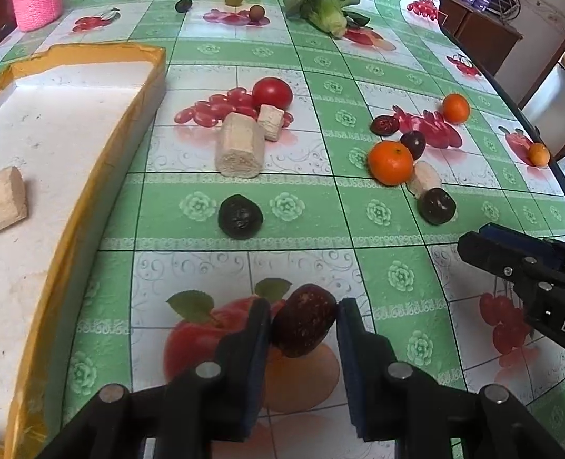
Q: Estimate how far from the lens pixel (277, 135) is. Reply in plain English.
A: The camera is 23.1 centimeters from pixel (277, 135).
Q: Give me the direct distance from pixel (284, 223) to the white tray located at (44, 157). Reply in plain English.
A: They're about 18.9 centimeters apart.
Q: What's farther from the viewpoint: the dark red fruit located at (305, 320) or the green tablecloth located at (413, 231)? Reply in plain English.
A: The green tablecloth, by depth.
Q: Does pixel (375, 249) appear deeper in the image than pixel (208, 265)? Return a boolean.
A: true
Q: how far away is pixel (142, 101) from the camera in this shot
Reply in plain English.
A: Estimated at 18.8 centimeters.
